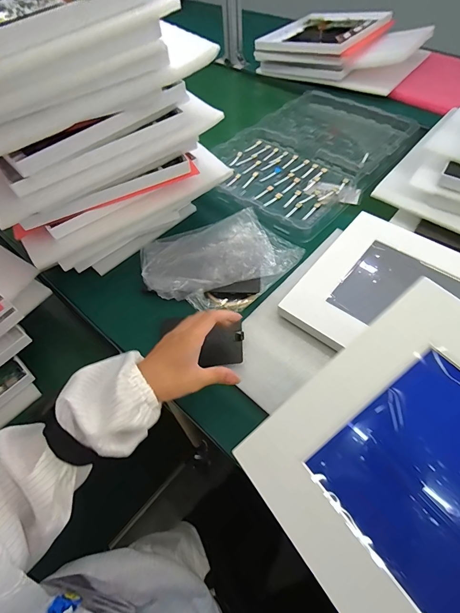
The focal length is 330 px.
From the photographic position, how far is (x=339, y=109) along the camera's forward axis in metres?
0.830

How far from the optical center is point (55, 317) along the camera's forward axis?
0.542 meters

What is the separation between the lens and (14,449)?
32.8 centimetres

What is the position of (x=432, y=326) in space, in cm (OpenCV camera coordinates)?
(17.9, 1.8, 29.3)

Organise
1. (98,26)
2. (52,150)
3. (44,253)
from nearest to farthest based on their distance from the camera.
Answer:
(98,26), (52,150), (44,253)

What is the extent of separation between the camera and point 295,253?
0.553m

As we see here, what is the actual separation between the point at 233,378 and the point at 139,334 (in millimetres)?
204

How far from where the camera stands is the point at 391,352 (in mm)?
298

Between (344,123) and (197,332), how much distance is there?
2.370 ft

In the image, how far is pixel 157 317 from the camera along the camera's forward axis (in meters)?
0.519

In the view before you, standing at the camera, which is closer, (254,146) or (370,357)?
(370,357)

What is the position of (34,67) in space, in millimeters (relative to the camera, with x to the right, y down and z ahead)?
(-190, -232, 320)

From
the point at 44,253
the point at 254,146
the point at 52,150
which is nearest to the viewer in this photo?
the point at 52,150

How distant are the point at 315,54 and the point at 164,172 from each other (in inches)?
25.28

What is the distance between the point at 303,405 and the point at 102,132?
1.338 ft

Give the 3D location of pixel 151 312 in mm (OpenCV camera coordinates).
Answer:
(-125, 9, 523)

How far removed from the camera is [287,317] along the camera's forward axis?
0.474 meters

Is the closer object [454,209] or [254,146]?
[454,209]

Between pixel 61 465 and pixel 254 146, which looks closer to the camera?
pixel 61 465

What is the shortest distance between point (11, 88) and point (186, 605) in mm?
569

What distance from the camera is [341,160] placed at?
706 mm

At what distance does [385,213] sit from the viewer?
2.010 ft

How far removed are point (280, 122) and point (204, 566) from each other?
89.6 centimetres
